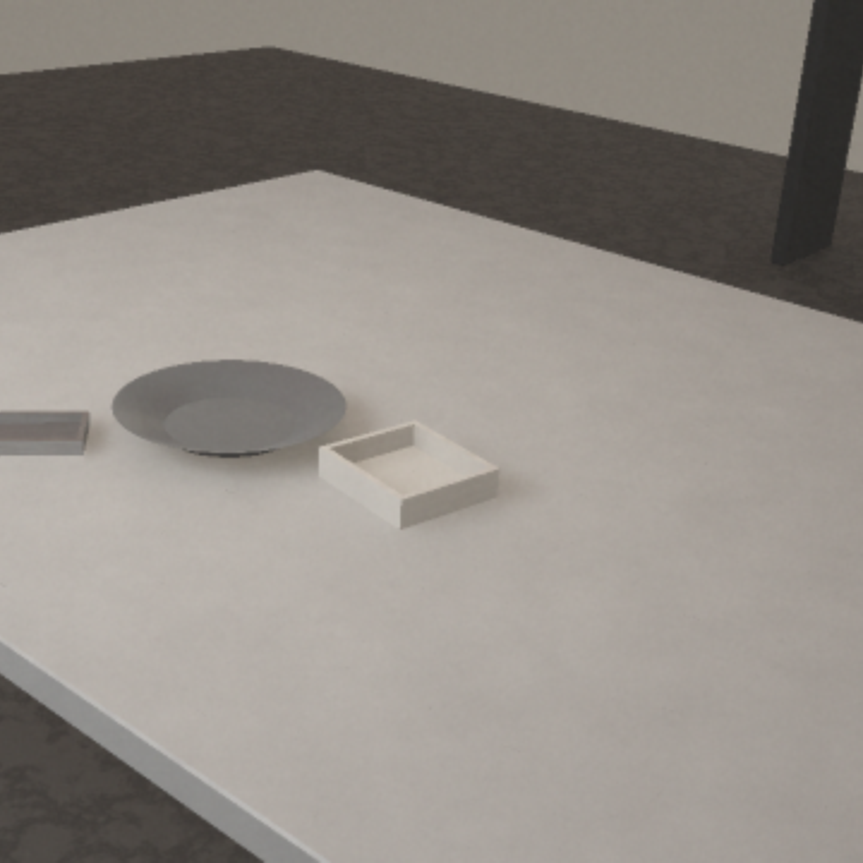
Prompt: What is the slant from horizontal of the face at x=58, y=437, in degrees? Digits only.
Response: 5

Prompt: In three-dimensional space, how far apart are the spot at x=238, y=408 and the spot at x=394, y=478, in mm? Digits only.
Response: 187

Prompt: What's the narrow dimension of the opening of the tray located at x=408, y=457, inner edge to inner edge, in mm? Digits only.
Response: 86

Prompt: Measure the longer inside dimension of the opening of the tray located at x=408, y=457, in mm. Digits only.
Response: 96

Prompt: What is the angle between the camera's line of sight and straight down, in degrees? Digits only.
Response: 65

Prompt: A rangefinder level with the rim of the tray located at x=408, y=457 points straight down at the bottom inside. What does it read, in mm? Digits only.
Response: 20

